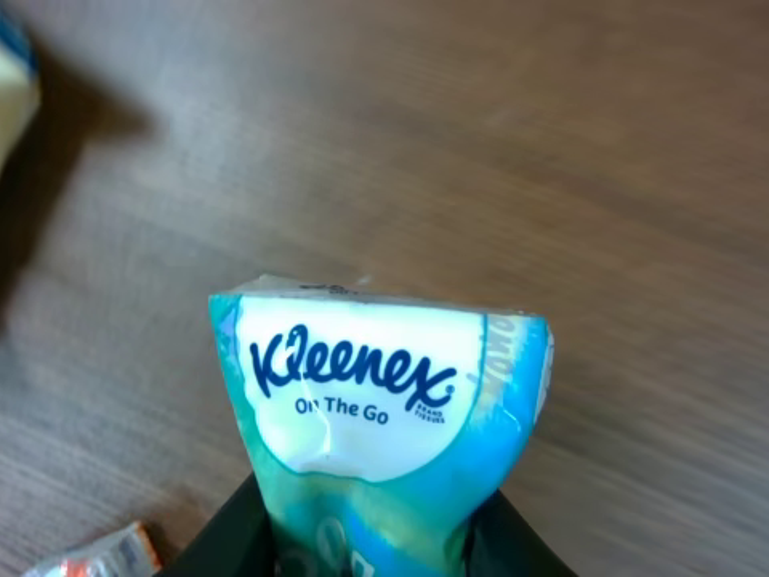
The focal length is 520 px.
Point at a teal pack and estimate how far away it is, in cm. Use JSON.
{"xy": [386, 387], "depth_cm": 7.1}
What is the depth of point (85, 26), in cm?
16.7
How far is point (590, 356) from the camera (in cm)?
14.7
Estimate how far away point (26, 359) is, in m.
0.170
